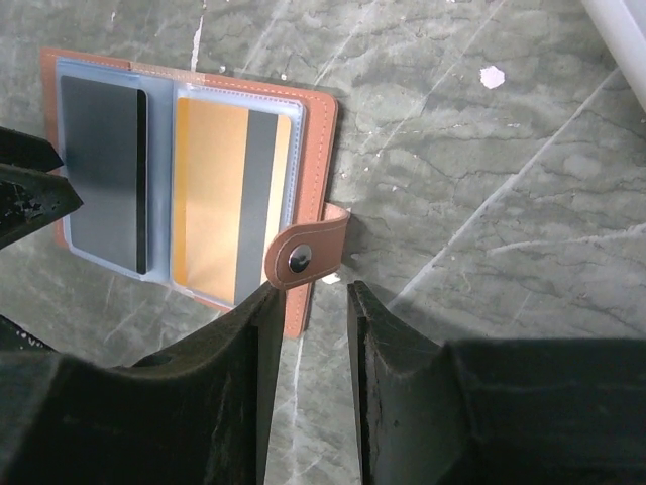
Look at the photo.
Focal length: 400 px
* **lateral move to align with the card holder at <212, 187>:** 5 centimeters to the left
* **fingertip plane to the card holder at <212, 187>:** 4 centimeters
